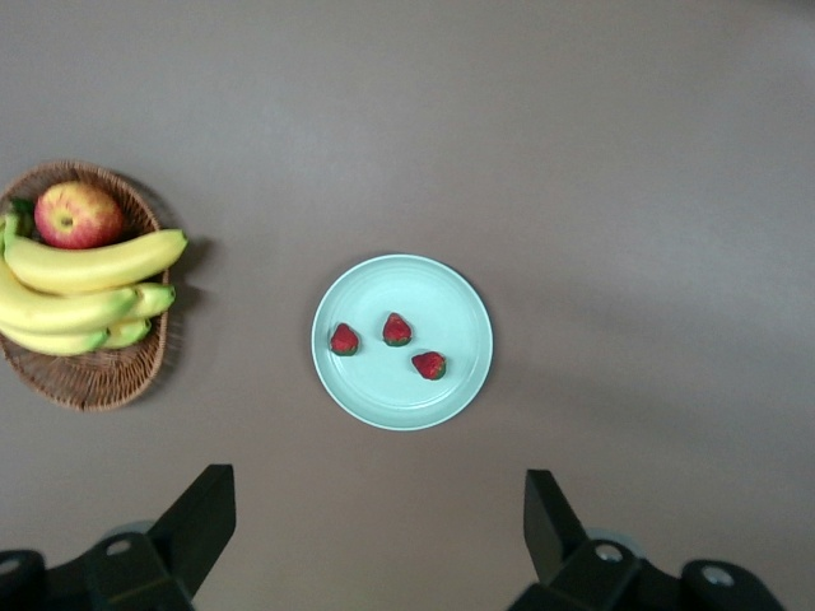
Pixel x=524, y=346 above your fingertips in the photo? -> Yes
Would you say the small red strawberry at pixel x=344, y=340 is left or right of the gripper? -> Left
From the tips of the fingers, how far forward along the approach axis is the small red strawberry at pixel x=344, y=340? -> 38.2 centimetres
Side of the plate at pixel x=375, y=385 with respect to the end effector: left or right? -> Left
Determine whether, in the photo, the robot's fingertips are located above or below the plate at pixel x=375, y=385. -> Below
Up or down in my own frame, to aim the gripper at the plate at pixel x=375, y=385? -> Down
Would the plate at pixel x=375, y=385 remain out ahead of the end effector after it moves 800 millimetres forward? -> No
